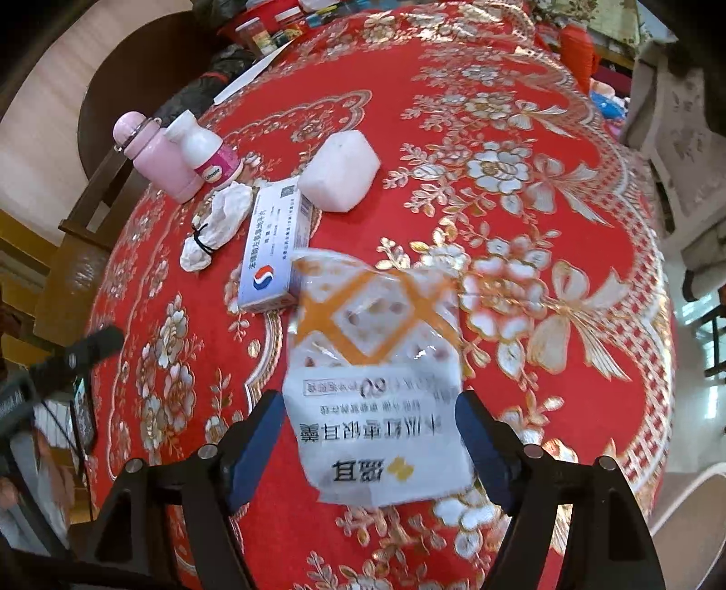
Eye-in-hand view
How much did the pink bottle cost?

The photo can't tell us what the pink bottle cost.

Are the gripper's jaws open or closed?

The gripper's jaws are open, with a gap between them.

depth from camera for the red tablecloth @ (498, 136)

approximately 17.7cm

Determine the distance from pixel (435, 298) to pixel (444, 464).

approximately 7.8cm

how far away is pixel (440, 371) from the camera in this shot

approximately 12.3cm

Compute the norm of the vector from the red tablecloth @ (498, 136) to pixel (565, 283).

approximately 14.2cm

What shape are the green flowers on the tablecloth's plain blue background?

The tablecloth's background is red rather than blue, and its flowers are mostly white and gold rather than green.

